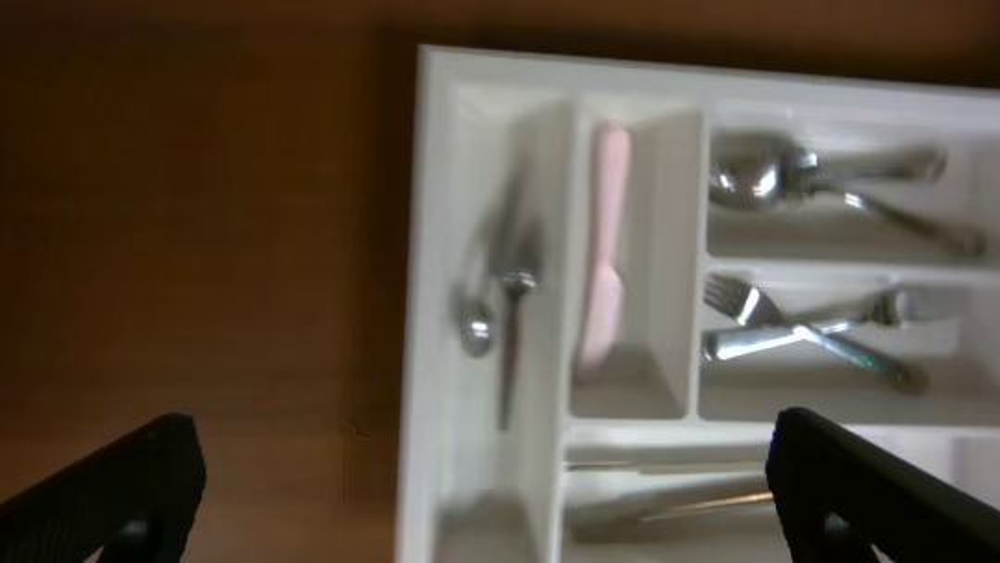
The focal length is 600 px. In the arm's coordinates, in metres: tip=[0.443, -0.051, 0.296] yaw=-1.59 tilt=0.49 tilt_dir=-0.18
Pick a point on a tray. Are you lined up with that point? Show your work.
Tray: pixel (515, 108)
Where the gripper would land: (448, 292)
Gap right in the image ≈ 0.040 m
Gap up in the image ≈ 0.118 m
Image right, in the arm's axes = (cos(yaw), sin(yaw)) = (cos(-1.59), sin(-1.59)) = (-0.019, -1.000)
Image up, in the arm's axes = (-sin(yaw), cos(yaw)) = (1.000, -0.019)
Move = gap right · image right + gap up · image up = 0.040 · (-0.019, -1.000) + 0.118 · (1.000, -0.019) = (0.117, -0.042) m
New position = tip + move = (0.443, -0.051) + (0.117, -0.042) = (0.560, -0.093) m
Length of the move = √(0.117² + (-0.042)²) = 0.124 m
Lined up (within 0.02 m)? 0.124 ≥ 0.02, so no
